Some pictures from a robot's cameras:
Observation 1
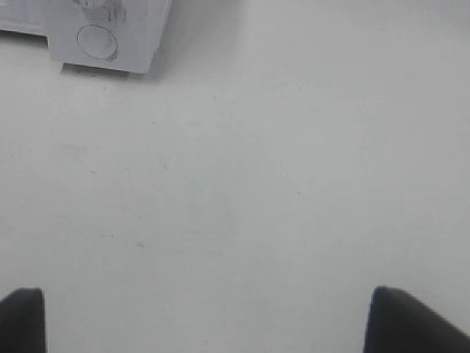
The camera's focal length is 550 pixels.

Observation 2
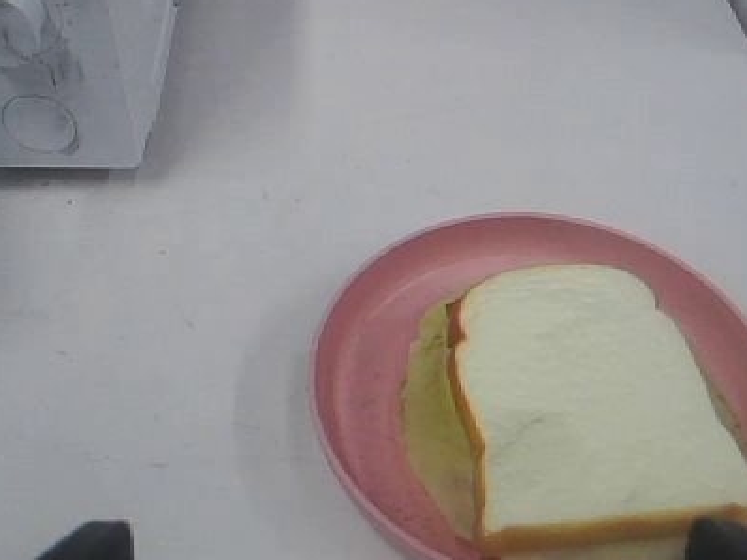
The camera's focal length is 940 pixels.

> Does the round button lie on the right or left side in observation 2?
left
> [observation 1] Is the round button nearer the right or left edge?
left
